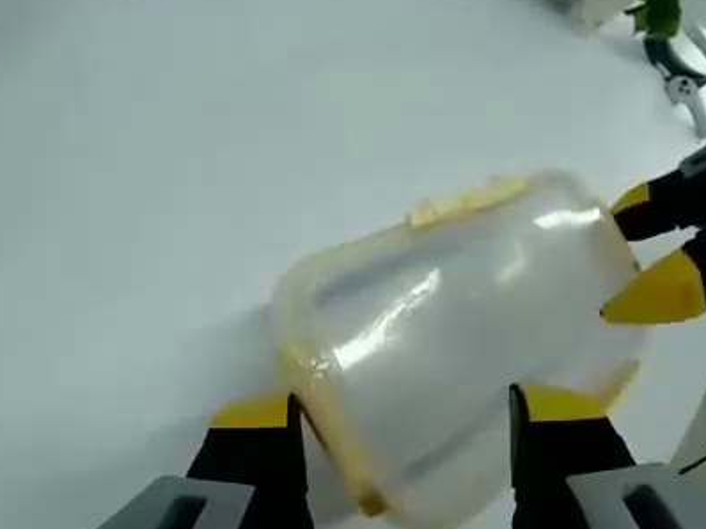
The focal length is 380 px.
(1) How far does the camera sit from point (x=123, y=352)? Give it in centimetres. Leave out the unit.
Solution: 16.1
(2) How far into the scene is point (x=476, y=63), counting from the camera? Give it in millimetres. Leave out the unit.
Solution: 298
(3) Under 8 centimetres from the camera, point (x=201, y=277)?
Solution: No.
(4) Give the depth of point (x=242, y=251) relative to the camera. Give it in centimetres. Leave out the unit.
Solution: 19.4
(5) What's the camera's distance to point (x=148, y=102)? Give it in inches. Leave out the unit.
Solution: 8.1
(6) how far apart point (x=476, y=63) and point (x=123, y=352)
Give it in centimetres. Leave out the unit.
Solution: 35.2
